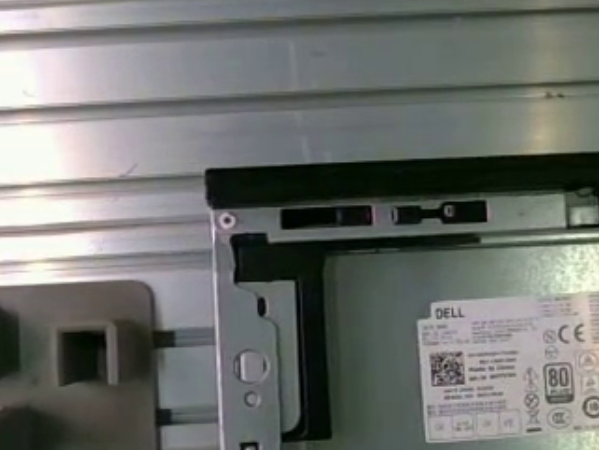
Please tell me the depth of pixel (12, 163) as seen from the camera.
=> Around 15.1 inches.
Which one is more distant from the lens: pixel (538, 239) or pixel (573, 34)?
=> Pixel (573, 34).
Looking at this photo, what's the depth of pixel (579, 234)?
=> Around 8.7 inches.
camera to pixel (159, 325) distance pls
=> Around 14.8 inches.
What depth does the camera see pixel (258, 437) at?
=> Around 8.0 inches.
